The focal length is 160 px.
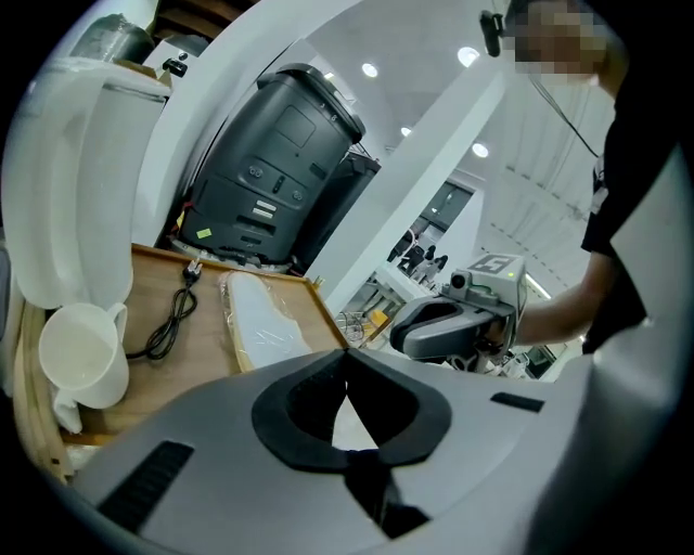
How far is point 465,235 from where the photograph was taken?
4.614 meters

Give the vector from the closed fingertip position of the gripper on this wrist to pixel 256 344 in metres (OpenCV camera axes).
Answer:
(-0.134, 0.049, 0.095)

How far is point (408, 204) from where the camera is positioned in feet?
2.317

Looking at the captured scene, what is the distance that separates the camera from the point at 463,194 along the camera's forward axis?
196.71 inches

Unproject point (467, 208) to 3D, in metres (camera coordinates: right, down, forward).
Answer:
(4.273, -2.237, 4.681)

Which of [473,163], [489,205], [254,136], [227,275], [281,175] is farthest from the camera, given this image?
[473,163]

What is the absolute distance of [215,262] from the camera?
28.0 centimetres

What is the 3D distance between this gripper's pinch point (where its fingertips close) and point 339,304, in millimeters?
845

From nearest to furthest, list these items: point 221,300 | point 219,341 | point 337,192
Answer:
point 219,341 → point 221,300 → point 337,192

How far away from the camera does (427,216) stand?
580.6 centimetres

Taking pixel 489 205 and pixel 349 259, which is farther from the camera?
pixel 489 205

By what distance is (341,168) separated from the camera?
1.091 meters

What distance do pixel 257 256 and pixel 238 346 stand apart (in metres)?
0.730

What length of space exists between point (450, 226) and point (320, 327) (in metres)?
6.215

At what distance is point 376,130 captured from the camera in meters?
4.587

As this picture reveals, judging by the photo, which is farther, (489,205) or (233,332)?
(489,205)

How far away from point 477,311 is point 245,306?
0.327m

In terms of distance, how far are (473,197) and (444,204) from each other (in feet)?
3.674

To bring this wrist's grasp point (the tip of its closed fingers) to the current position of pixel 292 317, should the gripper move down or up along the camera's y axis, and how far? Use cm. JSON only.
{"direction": "down", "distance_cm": 4.3}

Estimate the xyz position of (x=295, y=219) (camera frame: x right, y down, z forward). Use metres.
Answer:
(-0.269, -0.289, 0.840)

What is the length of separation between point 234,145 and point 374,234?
2.296ft

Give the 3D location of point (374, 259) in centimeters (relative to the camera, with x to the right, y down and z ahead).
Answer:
(15.4, -6.9, 84.3)

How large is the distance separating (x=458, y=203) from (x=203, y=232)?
7.059 m

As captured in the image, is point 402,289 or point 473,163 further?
point 473,163

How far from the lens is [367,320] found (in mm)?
1531

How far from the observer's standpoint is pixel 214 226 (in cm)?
58.5

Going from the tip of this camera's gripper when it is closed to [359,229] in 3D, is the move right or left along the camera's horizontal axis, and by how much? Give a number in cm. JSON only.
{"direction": "right", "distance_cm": 6.2}
